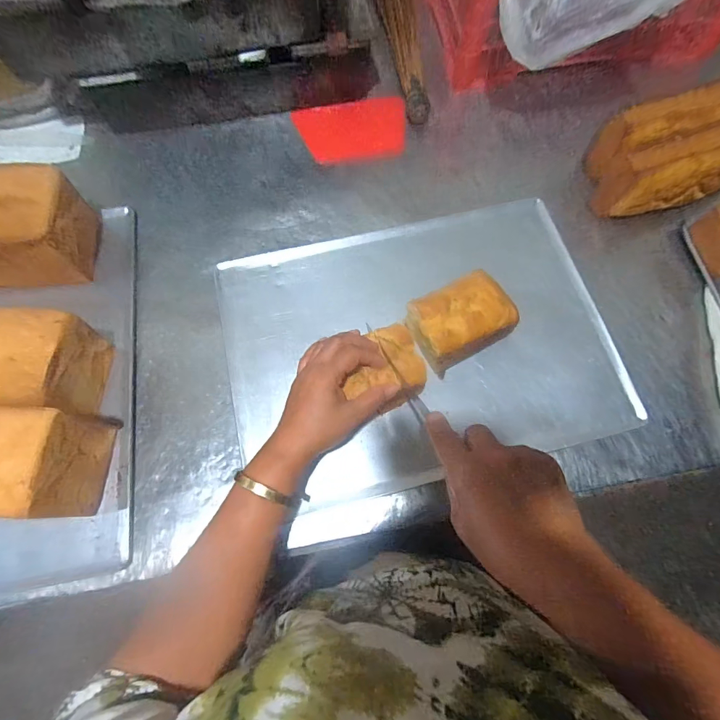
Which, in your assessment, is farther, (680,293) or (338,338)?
(680,293)

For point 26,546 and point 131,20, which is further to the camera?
point 131,20

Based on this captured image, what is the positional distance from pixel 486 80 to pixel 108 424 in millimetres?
738

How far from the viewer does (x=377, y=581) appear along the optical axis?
1.085 ft

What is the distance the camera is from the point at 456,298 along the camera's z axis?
1.449ft

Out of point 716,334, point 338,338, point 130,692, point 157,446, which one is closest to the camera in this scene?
point 130,692

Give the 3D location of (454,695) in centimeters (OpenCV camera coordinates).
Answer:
(4.9, 17.4, 20.7)

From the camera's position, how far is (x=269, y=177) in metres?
0.594

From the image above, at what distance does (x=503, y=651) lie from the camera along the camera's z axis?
0.821 feet

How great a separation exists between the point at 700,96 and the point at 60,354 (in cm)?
83.3

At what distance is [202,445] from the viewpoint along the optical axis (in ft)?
1.503

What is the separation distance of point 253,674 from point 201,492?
261 millimetres

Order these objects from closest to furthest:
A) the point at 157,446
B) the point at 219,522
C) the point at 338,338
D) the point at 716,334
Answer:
the point at 219,522 → the point at 338,338 → the point at 157,446 → the point at 716,334

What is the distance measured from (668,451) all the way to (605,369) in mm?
112

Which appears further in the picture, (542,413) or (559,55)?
(559,55)

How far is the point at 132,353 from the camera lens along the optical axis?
0.486m

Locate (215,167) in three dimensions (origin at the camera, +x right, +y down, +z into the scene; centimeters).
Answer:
(-21.2, -28.1, 59.5)

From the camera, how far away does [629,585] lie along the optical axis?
0.765 ft

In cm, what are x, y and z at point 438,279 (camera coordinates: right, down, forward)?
(10.0, -10.3, 51.8)

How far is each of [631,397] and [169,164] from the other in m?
0.689

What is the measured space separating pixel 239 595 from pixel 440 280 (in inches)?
15.87

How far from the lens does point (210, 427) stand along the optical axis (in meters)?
0.467

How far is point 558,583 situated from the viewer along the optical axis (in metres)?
0.228
